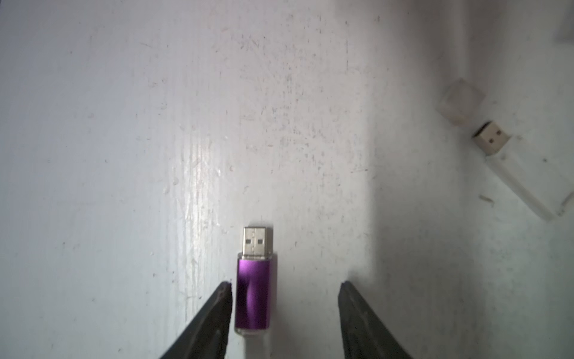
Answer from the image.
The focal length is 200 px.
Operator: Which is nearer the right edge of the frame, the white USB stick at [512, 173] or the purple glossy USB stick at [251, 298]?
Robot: the white USB stick
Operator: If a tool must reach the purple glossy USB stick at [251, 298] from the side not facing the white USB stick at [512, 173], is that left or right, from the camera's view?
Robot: left
